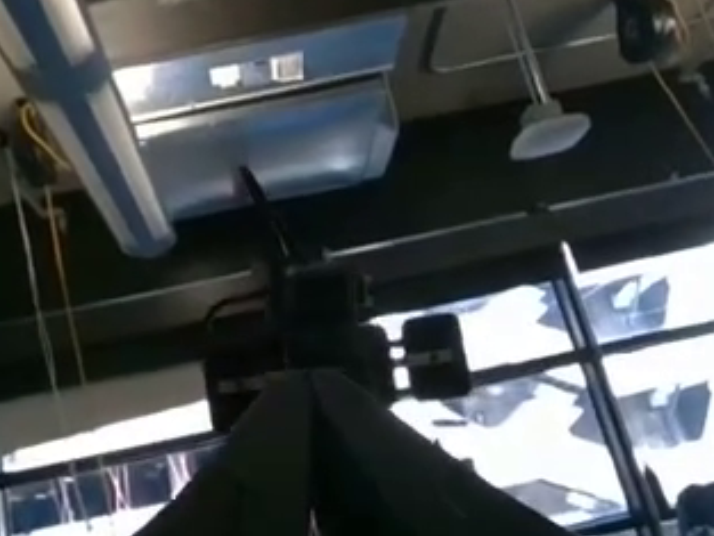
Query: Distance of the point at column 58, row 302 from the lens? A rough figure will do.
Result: 12 ft
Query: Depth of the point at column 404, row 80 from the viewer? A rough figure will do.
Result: 13 ft
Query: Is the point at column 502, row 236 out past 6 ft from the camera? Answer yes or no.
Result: yes
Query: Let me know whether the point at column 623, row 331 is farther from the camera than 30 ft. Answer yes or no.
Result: no
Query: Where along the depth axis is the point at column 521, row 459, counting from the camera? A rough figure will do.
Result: 13 ft
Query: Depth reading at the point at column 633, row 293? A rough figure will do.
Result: 14 ft
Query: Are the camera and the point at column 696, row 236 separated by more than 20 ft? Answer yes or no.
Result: no
